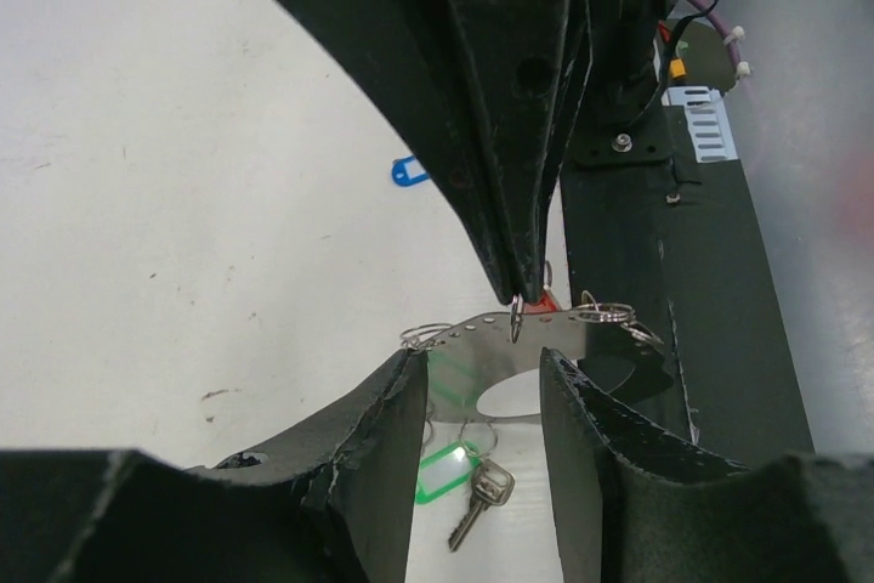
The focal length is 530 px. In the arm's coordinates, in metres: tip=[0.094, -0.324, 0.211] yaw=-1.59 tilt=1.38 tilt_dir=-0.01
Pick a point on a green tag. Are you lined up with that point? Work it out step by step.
Green tag: pixel (446, 468)
Spot straight below the gripper: (507, 475)
Gap right in the image ~ -0.036 m
Gap up in the image ~ 0.005 m
Image right, in the arm's axes = (cos(yaw), sin(yaw)) = (cos(-1.59), sin(-1.59)) = (-0.019, -1.000)
Image up, in the arm's axes = (-sin(yaw), cos(yaw)) = (1.000, -0.019)
Move = gap right * image right + gap up * image up = -0.036 * (-0.019, -1.000) + 0.005 * (1.000, -0.019) = (0.006, 0.036) m
Goal = tip + move = (0.094, -0.324) + (0.006, 0.036) = (0.100, -0.288) m
Distance to move = sqrt(0.006**2 + 0.036**2) = 0.036 m
Lined up (within 0.02 m)? 0.036 >= 0.02, so no
